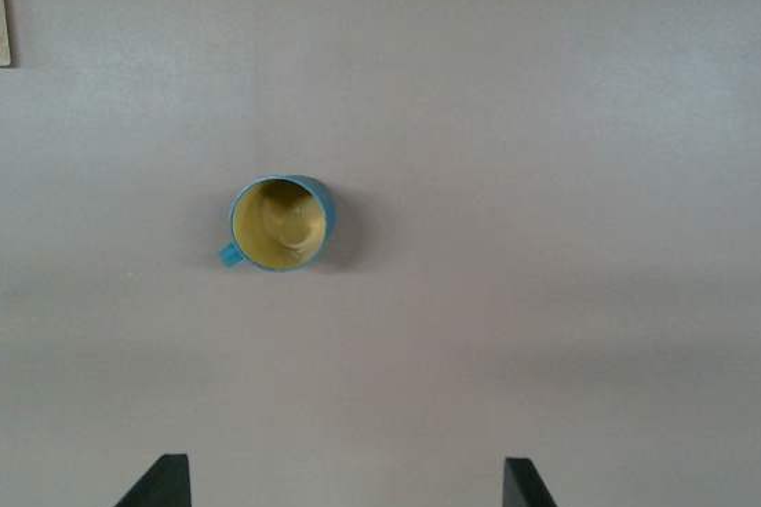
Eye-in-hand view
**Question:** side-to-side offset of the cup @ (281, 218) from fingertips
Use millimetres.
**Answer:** 92 millimetres to the left

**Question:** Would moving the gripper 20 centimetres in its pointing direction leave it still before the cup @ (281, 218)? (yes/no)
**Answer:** yes

